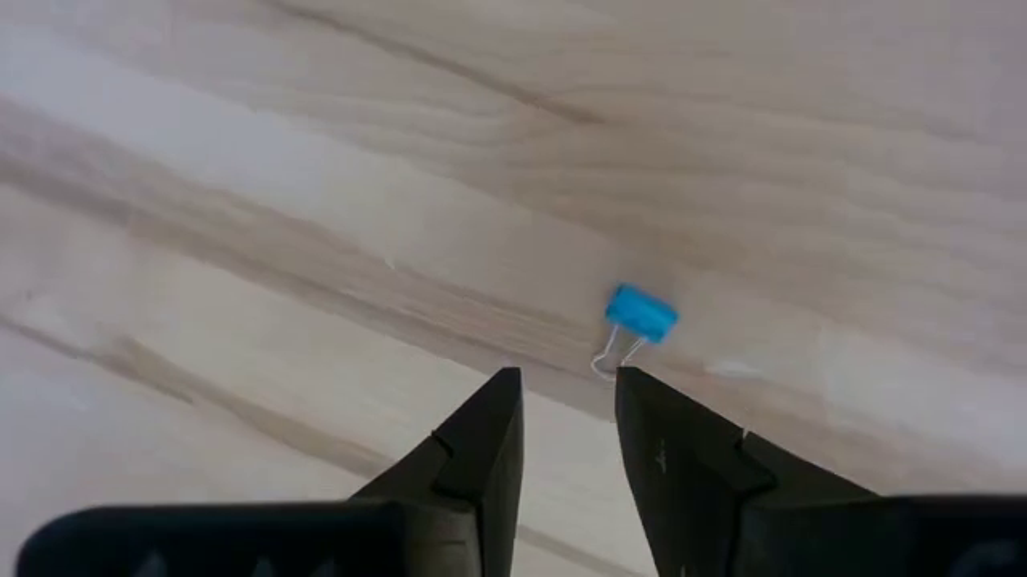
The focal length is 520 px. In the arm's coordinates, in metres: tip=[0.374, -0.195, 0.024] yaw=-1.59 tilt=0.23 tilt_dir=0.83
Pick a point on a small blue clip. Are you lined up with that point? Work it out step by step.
Small blue clip: at (642, 313)
Where the gripper would land: (572, 361)
Error right in the image ~ 0.016 m
Error up in the image ~ 0.013 m
Image right, in the arm's axes = (cos(yaw), sin(yaw)) = (cos(-1.59), sin(-1.59)) = (-0.019, -1.000)
Image up, in the arm's axes = (-sin(yaw), cos(yaw)) = (1.000, -0.019)
Move = error right * image right + error up * image up = 0.016 * (-0.019, -1.000) + 0.013 * (1.000, -0.019) = (0.013, -0.016) m
Goal = tip + move = (0.374, -0.195) + (0.013, -0.016) = (0.387, -0.211) m
Distance to move = sqrt(0.013**2 + (-0.016)**2) = 0.021 m
Lined up (within 0.02 m)? 0.021 >= 0.02, so no
